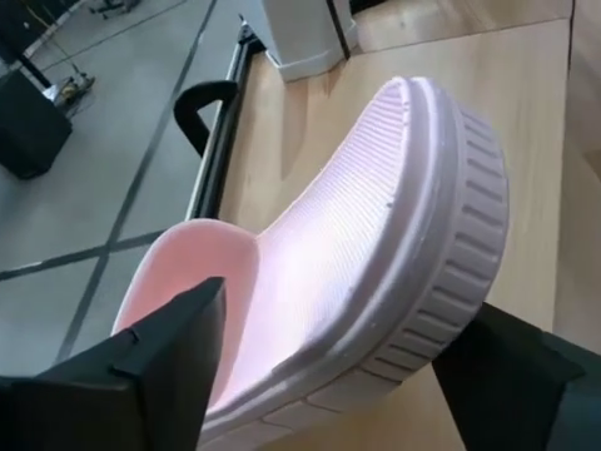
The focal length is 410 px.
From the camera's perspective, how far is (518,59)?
404mm

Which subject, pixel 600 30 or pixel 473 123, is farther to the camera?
pixel 600 30

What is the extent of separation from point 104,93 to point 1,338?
2.499 m

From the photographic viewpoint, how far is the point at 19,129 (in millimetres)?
2857

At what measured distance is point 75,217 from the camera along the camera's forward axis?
2.415 m

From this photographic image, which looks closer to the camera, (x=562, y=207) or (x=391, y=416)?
(x=391, y=416)

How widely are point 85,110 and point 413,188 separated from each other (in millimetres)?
4125

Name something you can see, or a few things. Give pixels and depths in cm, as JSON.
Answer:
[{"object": "pink slide", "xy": [304, 362], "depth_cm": 9.0}]

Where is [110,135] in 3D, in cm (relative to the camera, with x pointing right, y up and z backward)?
(-141.7, 66.8, -299.9)

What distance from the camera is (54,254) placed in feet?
7.333

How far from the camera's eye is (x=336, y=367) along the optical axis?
8.7cm

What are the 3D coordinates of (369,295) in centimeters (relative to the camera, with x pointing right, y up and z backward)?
(1.4, -1.4, -8.0)

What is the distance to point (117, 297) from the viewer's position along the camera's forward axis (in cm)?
180.8

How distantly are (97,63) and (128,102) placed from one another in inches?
59.44

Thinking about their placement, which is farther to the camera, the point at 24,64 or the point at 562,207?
the point at 24,64

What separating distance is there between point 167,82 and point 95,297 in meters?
2.058

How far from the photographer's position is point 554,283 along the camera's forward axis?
9.50 inches

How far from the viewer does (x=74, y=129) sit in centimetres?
337.8
